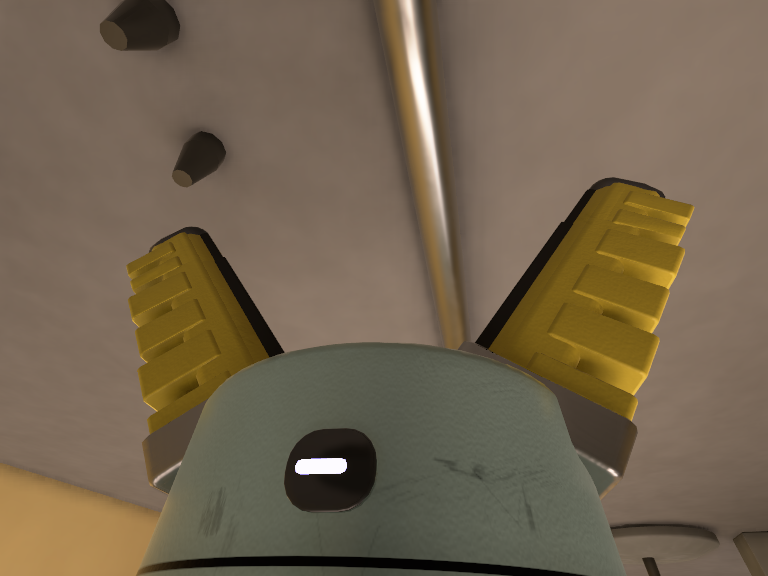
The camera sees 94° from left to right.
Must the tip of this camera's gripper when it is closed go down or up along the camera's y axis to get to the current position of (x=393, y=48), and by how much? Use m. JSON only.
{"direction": "up", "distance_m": 0.127}

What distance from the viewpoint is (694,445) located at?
2.202 ft

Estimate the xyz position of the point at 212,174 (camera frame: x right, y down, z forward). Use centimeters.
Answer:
(-14.9, -9.8, 30.8)

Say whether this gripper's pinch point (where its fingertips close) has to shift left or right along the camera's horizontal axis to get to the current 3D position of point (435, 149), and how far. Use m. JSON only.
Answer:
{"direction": "right", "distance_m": 0.034}

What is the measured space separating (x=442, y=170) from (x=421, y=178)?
16 mm

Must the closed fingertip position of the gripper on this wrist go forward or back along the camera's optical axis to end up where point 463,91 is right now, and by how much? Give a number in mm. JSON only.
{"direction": "forward", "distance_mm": 136}

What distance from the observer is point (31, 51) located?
0.246 m

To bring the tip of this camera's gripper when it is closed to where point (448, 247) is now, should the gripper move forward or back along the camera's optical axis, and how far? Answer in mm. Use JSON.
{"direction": "forward", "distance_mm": 194}

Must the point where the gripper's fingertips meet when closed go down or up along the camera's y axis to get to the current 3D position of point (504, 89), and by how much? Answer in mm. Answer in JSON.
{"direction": "up", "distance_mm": 126}

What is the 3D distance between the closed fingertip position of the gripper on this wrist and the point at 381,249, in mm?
244

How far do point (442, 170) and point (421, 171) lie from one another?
16 mm

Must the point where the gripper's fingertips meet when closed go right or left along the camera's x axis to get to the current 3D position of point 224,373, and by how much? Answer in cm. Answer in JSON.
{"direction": "left", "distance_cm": 3.3}

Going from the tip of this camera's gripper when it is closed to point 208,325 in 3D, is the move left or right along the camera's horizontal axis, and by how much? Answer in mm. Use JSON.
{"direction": "left", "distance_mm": 41}

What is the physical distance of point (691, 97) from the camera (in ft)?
0.823

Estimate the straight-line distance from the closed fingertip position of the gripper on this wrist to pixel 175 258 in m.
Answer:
0.063

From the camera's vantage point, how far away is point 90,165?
1.005 ft

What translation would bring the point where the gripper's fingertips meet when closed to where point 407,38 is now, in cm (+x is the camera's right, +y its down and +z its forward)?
(1.1, -12.8, 8.6)

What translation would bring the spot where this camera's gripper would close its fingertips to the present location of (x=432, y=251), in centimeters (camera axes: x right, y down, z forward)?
(4.1, -1.8, 20.1)

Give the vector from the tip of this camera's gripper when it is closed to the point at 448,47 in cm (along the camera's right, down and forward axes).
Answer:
(4.0, -14.4, 11.8)

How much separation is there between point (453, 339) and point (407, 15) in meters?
0.304
